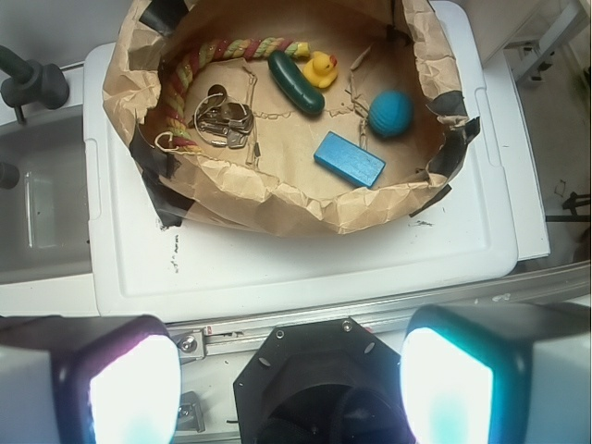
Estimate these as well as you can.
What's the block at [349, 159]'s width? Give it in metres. roughly 0.032 m
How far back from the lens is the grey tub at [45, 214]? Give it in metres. Depth: 0.292 m.
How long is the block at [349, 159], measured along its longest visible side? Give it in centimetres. Around 6.0 cm long.
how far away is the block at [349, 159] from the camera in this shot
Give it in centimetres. About 27.6 cm from the camera.
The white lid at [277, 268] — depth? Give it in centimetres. Its depth is about 28.3 cm.
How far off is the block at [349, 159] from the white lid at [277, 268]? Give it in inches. Just about 4.7 in.
